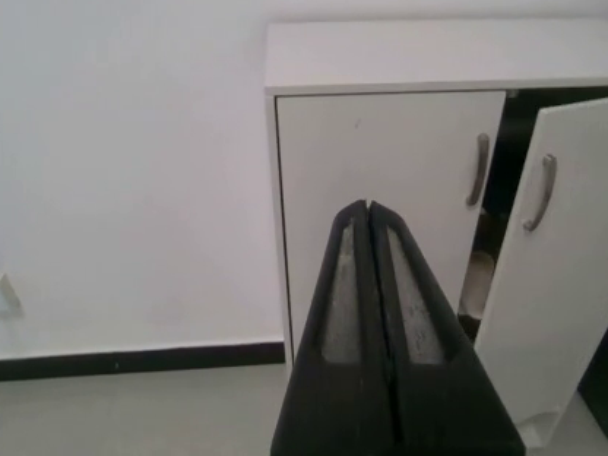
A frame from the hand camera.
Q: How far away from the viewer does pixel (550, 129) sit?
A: 48.0 centimeters
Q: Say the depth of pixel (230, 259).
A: 87.4 centimeters
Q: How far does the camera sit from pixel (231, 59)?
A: 67.4 centimeters
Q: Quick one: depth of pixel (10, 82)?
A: 67.8 centimeters
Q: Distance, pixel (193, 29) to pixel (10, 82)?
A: 26.2 centimeters
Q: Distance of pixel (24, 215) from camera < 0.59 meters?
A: nope
